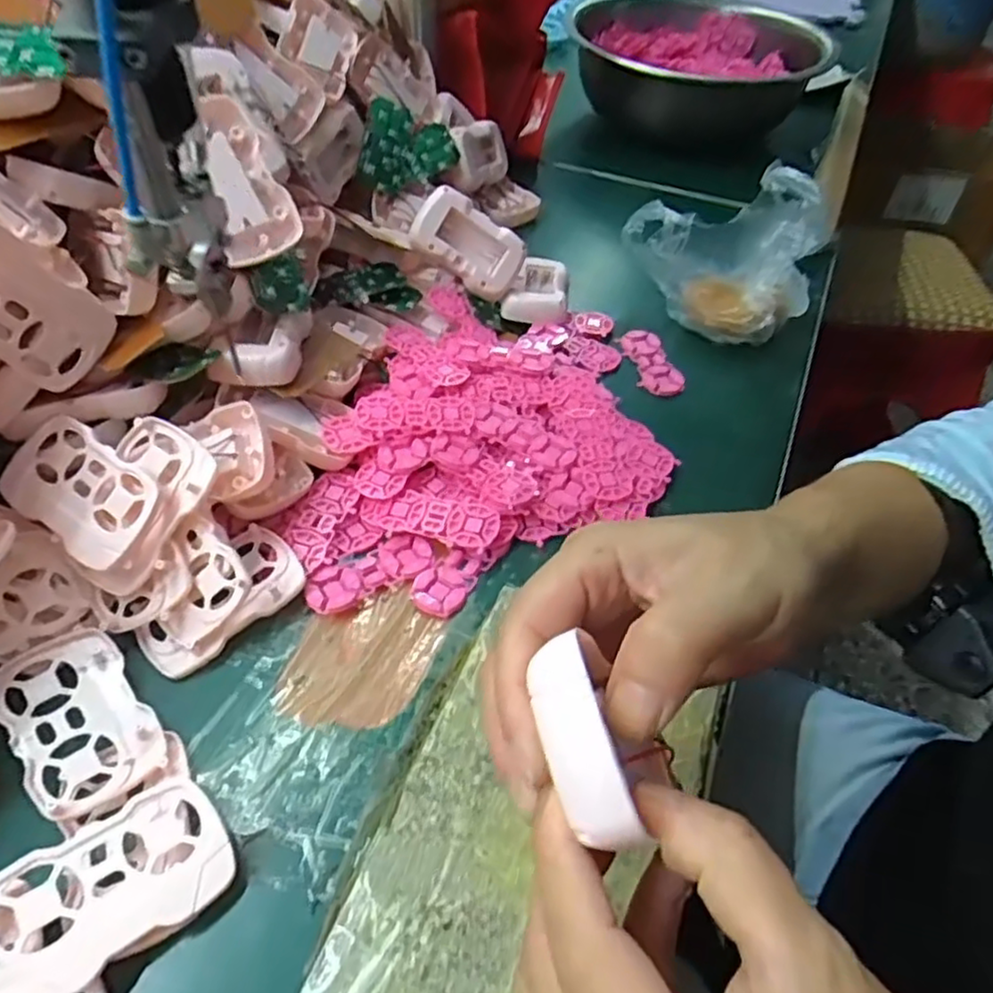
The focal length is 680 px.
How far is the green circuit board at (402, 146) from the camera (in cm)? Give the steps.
Edges: (359, 157), (459, 156)
Actual size: about 8.6 cm
Size in pixels = sqrt((459 - 359)^2 + (157 - 156)^2) = 100 px
Depth = focal length * actual size / size in pixels = 680 * 8.6 / 100 = 58.5 cm
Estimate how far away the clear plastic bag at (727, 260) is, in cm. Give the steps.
Edges: (622, 240), (830, 240)
Actual size: about 17.3 cm
Size in pixels = 830 - 622 = 208 px
Depth = focal length * actual size / size in pixels = 680 * 17.3 / 208 = 56.6 cm
